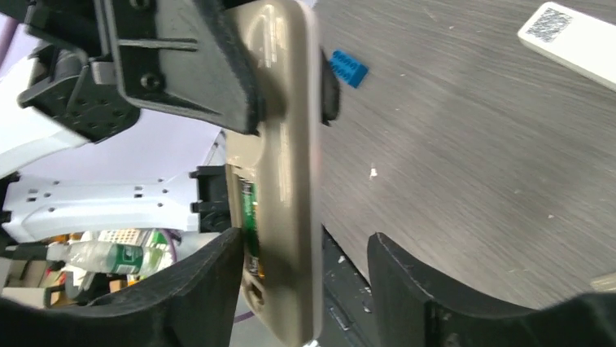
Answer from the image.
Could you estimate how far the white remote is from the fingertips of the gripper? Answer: Right now, the white remote is 29.3 centimeters from the gripper tips.
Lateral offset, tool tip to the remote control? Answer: Taken left-right from the claw, the remote control is located 0.8 centimeters left.
